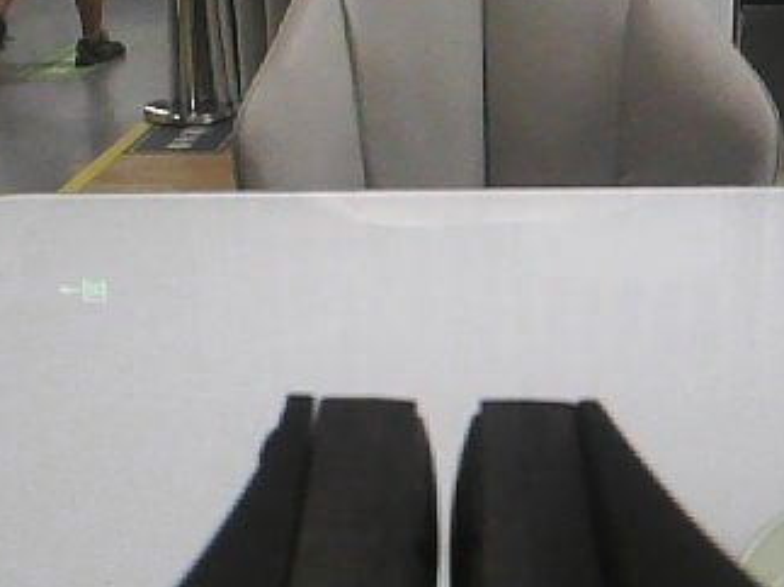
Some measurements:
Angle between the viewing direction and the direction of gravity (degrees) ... 67
